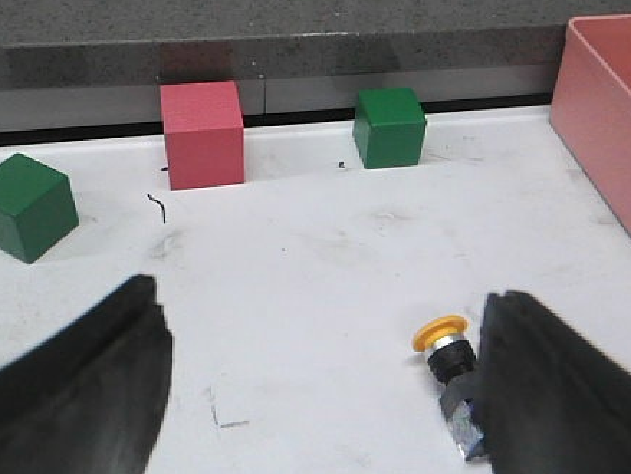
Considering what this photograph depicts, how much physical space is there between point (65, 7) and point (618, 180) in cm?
46.2

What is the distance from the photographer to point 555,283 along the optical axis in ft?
1.708

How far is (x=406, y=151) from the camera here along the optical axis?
58.5cm

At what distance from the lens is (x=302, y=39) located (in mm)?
559

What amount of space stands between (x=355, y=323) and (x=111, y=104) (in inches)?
10.83

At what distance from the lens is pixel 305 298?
498 mm

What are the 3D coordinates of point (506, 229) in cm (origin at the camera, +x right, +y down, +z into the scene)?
(15.1, -0.6, 55.6)

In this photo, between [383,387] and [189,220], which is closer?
[383,387]

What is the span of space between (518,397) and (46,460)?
0.200ft

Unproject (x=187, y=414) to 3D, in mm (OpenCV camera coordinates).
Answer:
(-76, 105, 436)

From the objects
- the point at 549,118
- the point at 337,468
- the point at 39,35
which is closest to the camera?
the point at 337,468

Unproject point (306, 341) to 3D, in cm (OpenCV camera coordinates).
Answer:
(-0.6, 6.8, 47.5)

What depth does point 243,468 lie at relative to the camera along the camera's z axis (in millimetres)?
416

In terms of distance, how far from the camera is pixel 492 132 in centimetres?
63.7

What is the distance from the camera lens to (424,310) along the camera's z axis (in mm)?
497

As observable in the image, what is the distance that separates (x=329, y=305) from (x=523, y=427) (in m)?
0.398

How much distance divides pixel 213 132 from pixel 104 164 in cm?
11.0

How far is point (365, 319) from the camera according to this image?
48.9 cm

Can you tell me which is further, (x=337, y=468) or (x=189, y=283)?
(x=189, y=283)

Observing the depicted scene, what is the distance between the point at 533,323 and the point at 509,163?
21.07 inches

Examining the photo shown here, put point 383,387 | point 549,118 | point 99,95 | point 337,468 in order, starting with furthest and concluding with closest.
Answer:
point 549,118
point 99,95
point 383,387
point 337,468

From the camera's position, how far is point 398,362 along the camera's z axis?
0.468 metres
